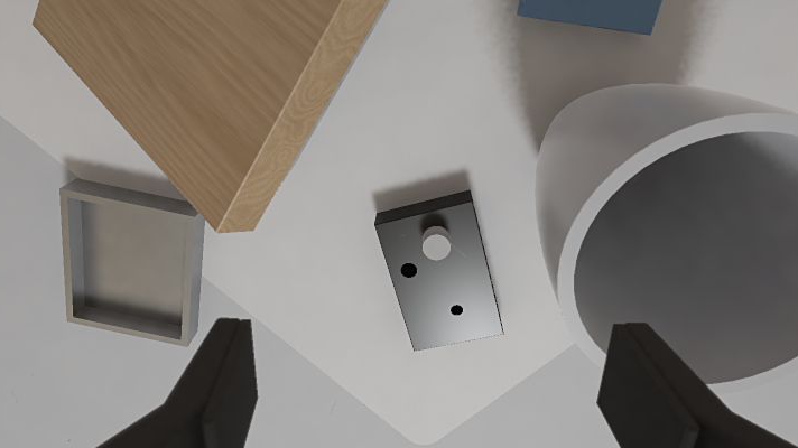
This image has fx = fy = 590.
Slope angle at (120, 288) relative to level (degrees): 0°
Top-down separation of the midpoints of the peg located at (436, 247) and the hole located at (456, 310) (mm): 41 mm
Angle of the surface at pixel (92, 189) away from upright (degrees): 1°
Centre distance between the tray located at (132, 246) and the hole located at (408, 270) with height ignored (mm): 148 mm
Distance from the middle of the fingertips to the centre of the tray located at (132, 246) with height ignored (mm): 174 mm
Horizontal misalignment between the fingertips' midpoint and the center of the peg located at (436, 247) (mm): 56 mm
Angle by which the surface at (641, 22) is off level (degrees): 0°
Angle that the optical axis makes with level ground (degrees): 68°
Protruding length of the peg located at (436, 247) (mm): 10 mm
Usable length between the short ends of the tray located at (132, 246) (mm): 72 mm
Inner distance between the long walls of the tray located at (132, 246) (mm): 62 mm
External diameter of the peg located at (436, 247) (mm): 13 mm
